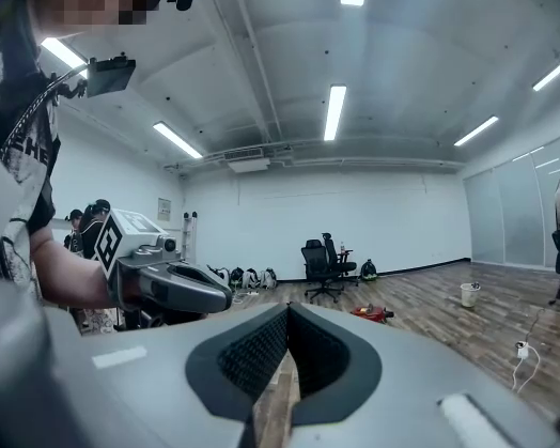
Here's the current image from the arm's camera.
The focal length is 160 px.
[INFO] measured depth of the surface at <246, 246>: 404.4 cm
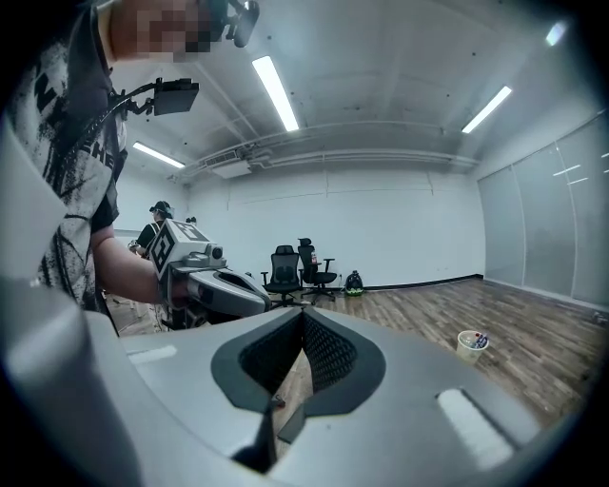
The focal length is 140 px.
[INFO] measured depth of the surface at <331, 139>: 289.2 cm
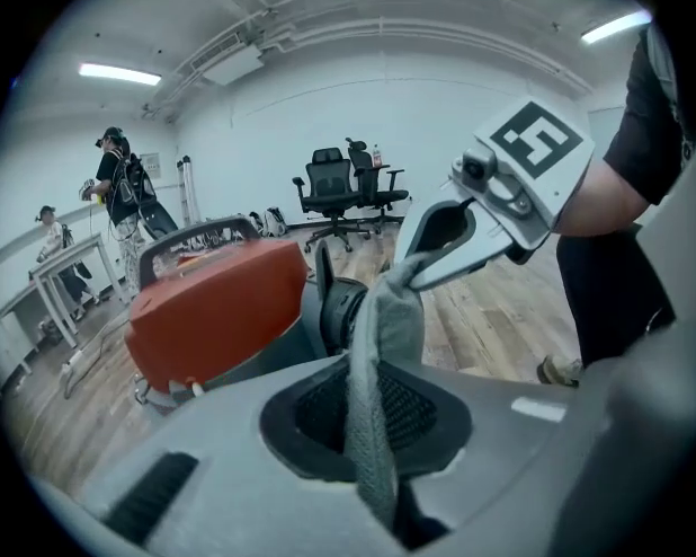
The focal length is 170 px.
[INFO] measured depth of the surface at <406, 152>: 195.1 cm
